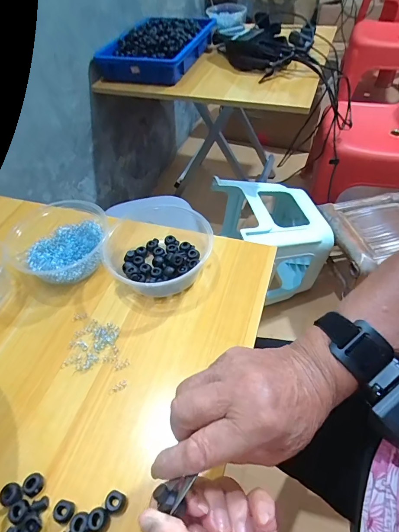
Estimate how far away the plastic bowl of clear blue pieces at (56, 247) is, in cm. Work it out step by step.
Edge pixels: (5, 241), (104, 241)
Real size ≈ 14.6 cm
Size in pixels = 104 − 5 = 99 px
Focal length ≈ 330 px
Distance from the camera = focal length × real size ÷ size in pixels = 330 × 14.6 ÷ 99 = 48.7 cm
